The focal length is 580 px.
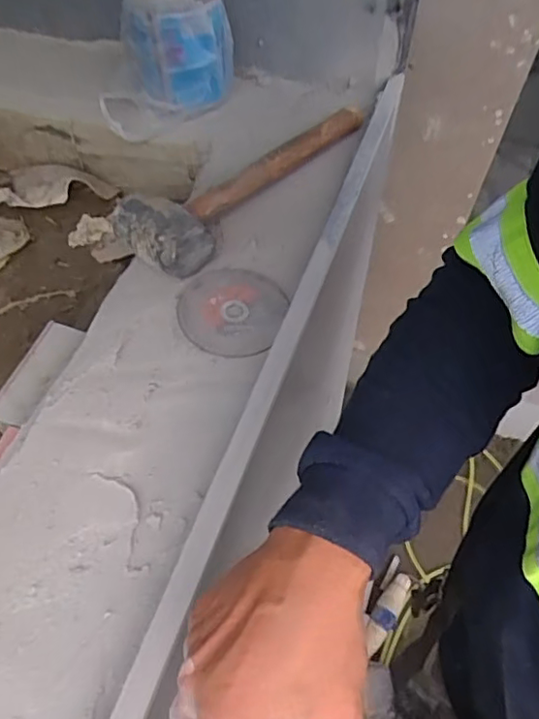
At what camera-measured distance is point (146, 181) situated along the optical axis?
2.634ft

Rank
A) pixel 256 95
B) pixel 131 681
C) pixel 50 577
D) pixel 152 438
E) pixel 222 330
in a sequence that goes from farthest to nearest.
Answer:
pixel 256 95 > pixel 222 330 > pixel 152 438 > pixel 50 577 > pixel 131 681

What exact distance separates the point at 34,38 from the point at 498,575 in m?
0.952

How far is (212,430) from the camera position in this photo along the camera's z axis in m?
0.472

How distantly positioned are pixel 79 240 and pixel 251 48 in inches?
13.60

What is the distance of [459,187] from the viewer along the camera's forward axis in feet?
3.399

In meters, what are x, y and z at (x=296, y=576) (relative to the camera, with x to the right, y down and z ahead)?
(0.013, 0.104, 0.278)

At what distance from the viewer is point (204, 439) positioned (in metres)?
0.468

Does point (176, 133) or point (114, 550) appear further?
point (176, 133)

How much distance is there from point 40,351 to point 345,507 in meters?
0.388

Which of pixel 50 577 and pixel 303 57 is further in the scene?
pixel 303 57

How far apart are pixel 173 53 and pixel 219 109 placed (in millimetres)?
88

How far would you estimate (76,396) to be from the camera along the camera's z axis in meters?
0.491

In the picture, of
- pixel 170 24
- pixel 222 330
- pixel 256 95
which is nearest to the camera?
pixel 222 330

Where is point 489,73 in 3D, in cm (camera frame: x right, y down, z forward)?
(33.9, -44.2, 89.1)

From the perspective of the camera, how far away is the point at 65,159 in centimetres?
82.3

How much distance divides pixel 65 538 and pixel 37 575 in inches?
1.18

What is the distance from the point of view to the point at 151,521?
0.429m

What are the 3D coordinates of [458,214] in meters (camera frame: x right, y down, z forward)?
(0.352, -0.271, 1.079)

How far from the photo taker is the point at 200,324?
53.4 centimetres

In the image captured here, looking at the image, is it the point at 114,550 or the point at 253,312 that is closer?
the point at 114,550

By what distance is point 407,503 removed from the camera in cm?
30.0

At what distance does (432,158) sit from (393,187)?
86mm
